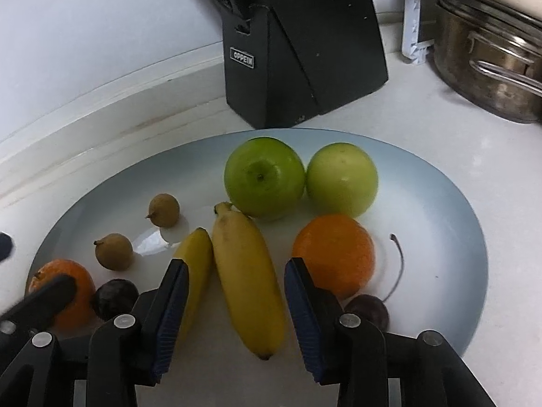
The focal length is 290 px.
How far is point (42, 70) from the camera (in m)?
0.240
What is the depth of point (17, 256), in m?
0.219
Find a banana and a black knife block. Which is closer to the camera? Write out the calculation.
Banana: at (240, 251), depth ≈ 15.2 cm
Black knife block: at (305, 52), depth ≈ 21.5 cm
Comparison: 15.2 < 21.5
Closer: banana
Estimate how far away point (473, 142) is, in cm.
21.2
